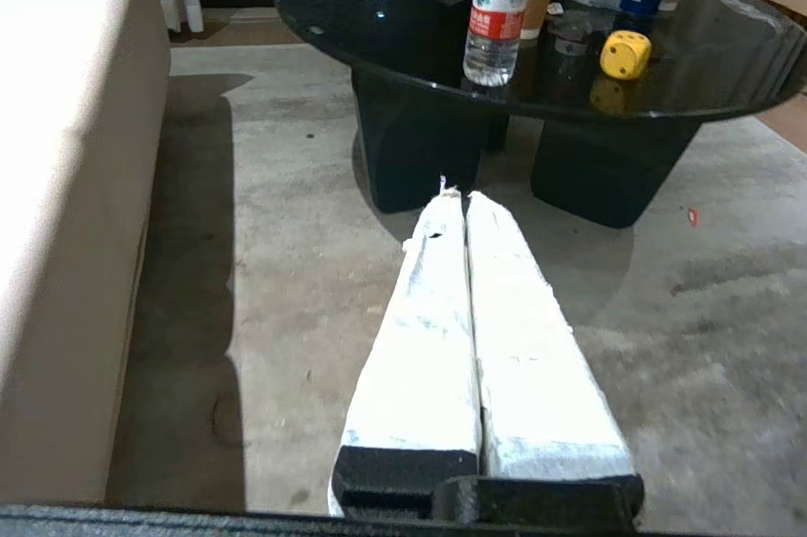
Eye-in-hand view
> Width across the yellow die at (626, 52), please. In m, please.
0.06 metres.
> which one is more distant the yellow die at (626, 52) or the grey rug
The grey rug.
